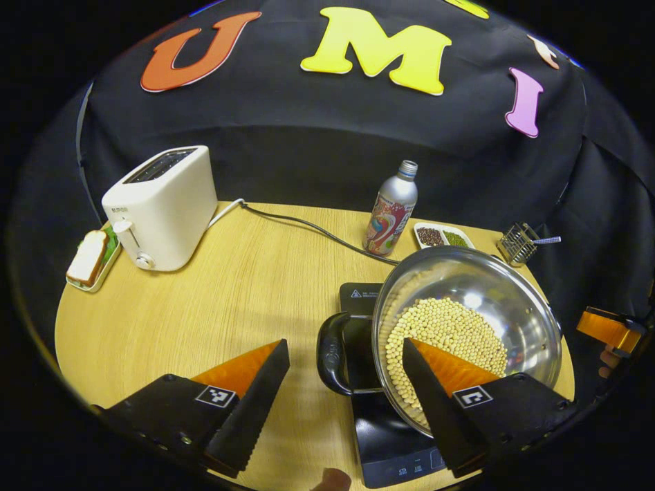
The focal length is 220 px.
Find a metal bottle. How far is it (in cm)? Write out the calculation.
Position in the image: (393, 208)
Opposite edges: (375, 200), (410, 215)
Size in the image = sqrt((410 - 375)^2 + (215 - 200)^2) = 38 px
True size: about 5.7 cm
Depth = focal length * true size / size in the image = 220 * 5.7 / 38 = 33.0 cm
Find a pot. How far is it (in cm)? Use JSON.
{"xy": [519, 304], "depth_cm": 23.4}
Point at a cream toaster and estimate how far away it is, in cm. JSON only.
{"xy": [163, 208], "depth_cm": 19.8}
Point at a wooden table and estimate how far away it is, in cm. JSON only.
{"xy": [221, 297], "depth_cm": 26.1}
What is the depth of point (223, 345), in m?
0.212
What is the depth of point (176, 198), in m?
0.224
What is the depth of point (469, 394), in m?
0.066
